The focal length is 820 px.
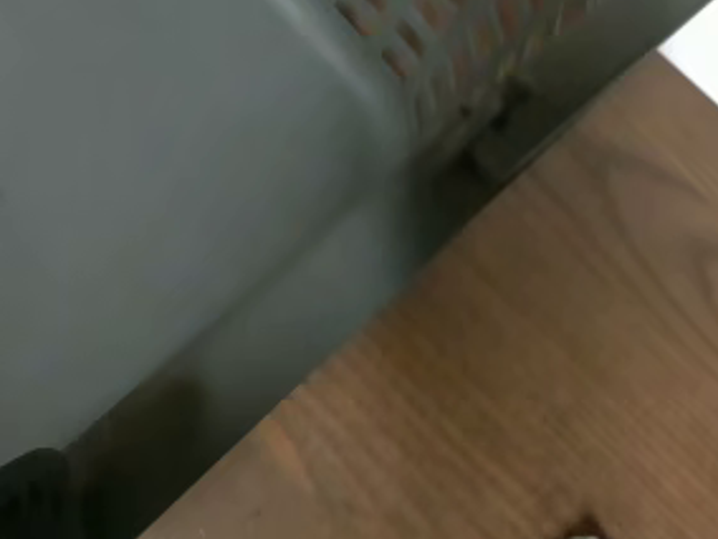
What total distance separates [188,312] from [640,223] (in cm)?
27.0

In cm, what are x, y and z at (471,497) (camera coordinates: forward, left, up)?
(41.7, -5.8, -11.4)

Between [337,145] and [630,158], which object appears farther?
[630,158]

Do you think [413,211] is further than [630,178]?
No

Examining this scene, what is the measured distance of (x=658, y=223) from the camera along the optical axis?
1.587ft

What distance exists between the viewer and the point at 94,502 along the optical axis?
0.125 meters

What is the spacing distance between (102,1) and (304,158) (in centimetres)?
12.0

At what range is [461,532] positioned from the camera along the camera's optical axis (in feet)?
1.350

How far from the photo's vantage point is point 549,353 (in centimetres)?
44.6

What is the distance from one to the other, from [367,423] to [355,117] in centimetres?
15.3

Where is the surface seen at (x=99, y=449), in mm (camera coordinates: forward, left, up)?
(129, 37, -26)

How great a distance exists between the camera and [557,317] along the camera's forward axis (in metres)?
0.454

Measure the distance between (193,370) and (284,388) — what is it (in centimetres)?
1.4

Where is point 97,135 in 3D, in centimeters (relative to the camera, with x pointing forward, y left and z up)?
(38.4, 11.6, 6.1)

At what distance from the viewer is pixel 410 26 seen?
0.380 metres

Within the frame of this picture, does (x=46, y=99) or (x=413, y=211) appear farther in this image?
(x=46, y=99)

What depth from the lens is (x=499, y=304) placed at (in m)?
0.448

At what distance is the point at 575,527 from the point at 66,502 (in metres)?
0.367

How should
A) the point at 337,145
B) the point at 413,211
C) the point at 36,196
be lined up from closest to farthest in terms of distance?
the point at 413,211 < the point at 36,196 < the point at 337,145

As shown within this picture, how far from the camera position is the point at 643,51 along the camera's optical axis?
0.164 metres

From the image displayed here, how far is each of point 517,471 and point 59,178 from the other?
0.261 meters

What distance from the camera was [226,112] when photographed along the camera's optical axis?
401 millimetres

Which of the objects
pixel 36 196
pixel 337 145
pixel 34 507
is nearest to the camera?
pixel 34 507
